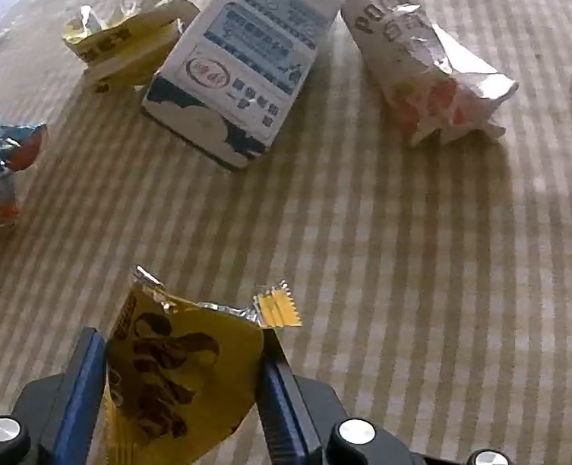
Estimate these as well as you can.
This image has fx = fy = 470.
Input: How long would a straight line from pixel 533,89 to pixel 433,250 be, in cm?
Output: Around 10.1 cm.
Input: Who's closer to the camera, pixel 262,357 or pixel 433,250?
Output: Pixel 262,357.
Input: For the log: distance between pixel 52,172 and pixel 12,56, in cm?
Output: Around 18.0 cm.
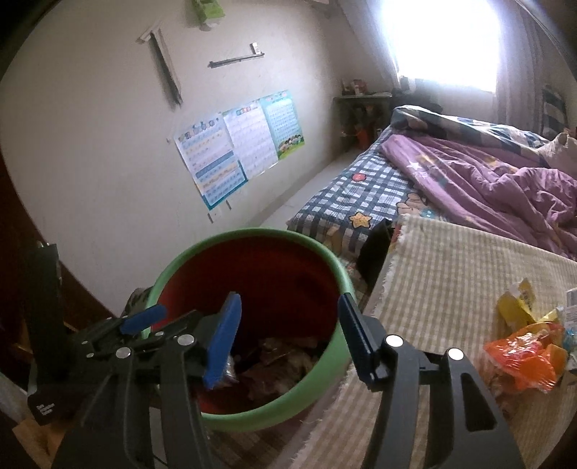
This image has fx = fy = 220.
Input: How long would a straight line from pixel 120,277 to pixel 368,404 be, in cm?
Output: Around 142.0 cm.
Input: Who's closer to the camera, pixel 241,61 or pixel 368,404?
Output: Pixel 368,404.
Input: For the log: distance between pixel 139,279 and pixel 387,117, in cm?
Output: Around 290.7 cm.
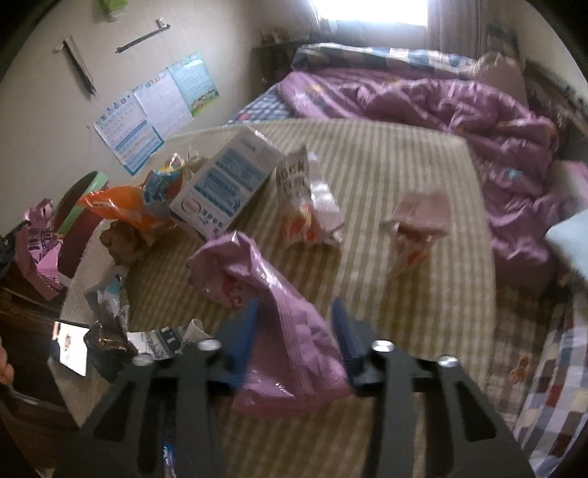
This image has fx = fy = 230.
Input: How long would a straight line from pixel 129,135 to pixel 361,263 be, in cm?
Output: Around 182.2 cm.
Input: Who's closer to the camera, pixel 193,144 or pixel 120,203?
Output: Pixel 120,203.
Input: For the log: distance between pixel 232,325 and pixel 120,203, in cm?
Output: Around 18.2 cm.
